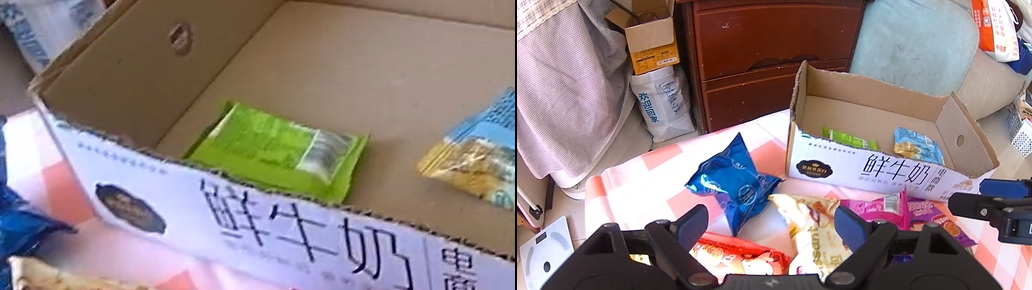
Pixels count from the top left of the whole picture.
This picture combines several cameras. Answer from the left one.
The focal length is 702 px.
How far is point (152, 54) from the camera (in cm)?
34.3
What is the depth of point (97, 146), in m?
0.277
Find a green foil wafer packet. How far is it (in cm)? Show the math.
Position in the image: (279, 151)
Edge pixels: (206, 132), (355, 172)
Apparent size = √((355 - 206)² + (172 - 132)²) = 154 px
Physical size ≈ 7.3 cm
Depth = focal length × physical size / apparent size = 702 × 7.3 / 154 = 33.3 cm
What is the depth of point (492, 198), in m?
0.288
